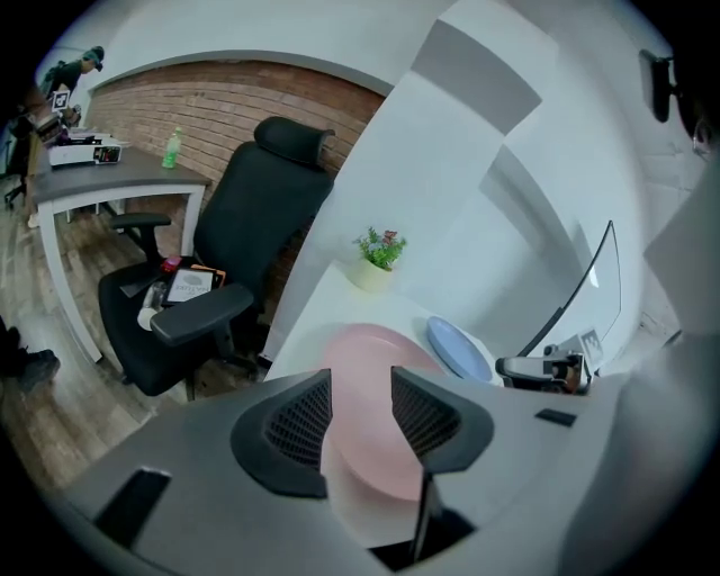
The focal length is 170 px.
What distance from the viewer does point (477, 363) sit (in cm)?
44.1

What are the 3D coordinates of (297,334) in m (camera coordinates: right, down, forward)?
(-0.092, 0.069, 0.227)

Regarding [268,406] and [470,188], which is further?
[470,188]

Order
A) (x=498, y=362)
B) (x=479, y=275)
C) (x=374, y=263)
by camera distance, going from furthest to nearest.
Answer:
(x=479, y=275), (x=374, y=263), (x=498, y=362)

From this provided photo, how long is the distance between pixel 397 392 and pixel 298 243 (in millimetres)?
767

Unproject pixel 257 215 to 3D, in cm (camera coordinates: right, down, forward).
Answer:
(-36.6, -24.5, 51.0)

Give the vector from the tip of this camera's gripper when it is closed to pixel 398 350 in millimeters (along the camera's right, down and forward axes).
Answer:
(59, 66, 189)

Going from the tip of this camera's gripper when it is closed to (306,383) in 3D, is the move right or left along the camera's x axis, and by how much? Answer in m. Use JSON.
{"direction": "left", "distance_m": 0.036}

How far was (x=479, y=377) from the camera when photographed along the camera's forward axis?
38.4 centimetres

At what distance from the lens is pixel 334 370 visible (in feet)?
0.679

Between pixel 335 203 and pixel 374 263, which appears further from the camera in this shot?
pixel 335 203

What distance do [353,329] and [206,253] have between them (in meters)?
0.733

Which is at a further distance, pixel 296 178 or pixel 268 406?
pixel 296 178

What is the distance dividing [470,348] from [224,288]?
0.739 m

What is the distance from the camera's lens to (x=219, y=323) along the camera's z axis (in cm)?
29.1

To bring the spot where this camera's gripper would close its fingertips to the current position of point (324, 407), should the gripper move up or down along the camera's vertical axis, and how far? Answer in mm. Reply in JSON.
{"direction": "down", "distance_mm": 20}

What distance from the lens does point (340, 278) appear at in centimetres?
46.4

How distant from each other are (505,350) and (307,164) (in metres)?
1.597

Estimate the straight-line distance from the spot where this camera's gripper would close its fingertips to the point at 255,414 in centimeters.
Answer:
7.9

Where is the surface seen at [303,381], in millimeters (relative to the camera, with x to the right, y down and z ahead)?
(-30, 49, 78)

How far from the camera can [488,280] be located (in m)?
0.787

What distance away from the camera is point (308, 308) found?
0.290 meters

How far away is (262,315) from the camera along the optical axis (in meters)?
0.895

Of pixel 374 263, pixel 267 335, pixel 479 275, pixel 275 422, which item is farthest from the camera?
pixel 267 335

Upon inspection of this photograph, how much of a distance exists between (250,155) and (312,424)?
83.6 centimetres

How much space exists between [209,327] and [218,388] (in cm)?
62.6

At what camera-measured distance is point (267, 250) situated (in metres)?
0.513
